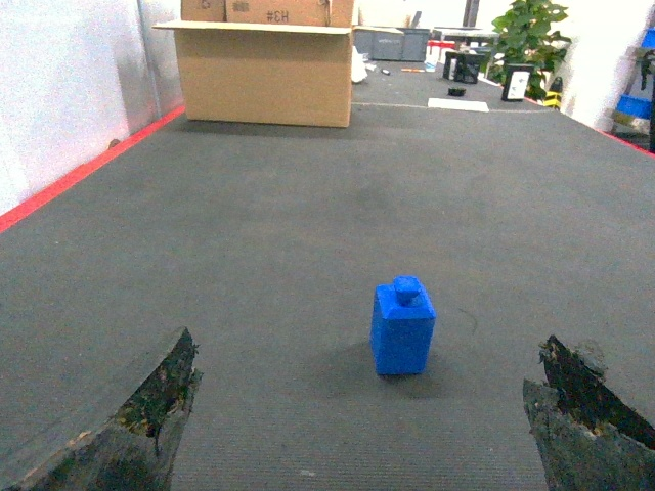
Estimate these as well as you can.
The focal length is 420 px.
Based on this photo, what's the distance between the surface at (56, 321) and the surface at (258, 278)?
Approx. 0.213 metres.
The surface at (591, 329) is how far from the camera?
Approx. 0.443 metres.
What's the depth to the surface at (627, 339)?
Approx. 0.432 metres.
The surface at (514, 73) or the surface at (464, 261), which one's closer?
The surface at (464, 261).
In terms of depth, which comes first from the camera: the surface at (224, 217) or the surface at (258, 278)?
The surface at (258, 278).
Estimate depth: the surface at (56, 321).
Approx. 0.425 metres.
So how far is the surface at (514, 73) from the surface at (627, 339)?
Approx. 1.428 metres.
